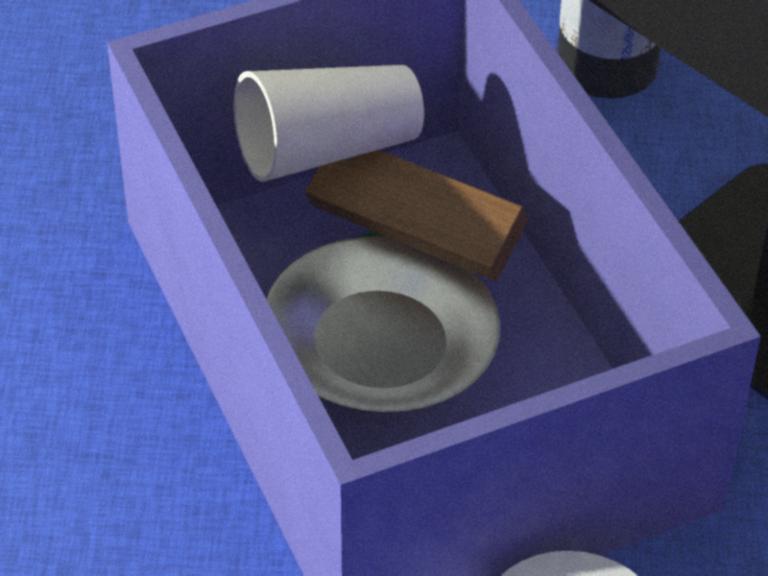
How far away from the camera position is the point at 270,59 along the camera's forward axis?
4.848 ft

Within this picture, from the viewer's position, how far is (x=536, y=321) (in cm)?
149.2

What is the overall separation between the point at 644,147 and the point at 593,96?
0.203ft

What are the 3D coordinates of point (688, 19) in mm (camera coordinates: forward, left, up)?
(1430, -196, 172)

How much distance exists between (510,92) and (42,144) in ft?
1.151

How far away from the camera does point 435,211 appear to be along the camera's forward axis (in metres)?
1.444

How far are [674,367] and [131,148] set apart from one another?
0.412 metres

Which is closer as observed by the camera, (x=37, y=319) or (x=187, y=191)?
(x=187, y=191)

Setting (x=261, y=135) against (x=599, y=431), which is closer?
(x=599, y=431)

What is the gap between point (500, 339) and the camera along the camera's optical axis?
58.31 inches

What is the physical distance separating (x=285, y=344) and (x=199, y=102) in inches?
10.87

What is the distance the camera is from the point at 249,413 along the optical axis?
1.365 m

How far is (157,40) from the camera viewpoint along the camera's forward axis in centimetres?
142.5

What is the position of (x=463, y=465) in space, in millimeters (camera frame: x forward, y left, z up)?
(1233, -44, -98)

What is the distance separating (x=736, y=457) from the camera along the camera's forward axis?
142.2cm

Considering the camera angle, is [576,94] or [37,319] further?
[37,319]

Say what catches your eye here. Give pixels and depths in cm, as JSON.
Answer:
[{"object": "plate", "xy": [385, 324], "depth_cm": 143.9}, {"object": "block", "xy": [420, 209], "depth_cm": 144.7}]

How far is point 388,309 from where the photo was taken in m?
1.448
